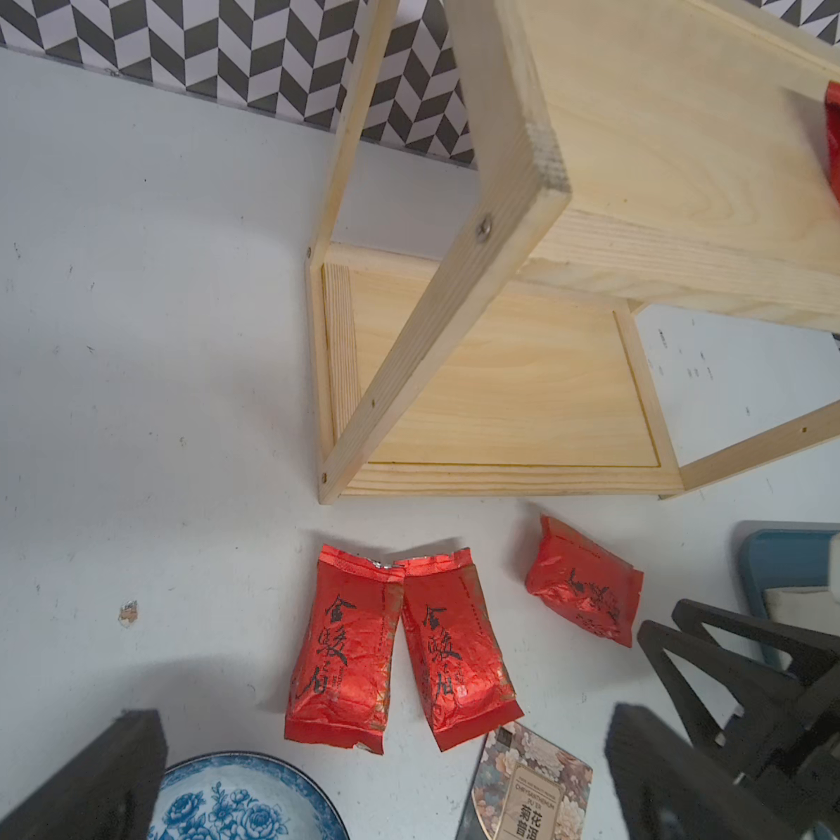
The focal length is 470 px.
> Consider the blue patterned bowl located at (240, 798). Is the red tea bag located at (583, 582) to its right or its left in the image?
right
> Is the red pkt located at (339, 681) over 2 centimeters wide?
yes
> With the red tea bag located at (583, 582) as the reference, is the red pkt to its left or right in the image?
left
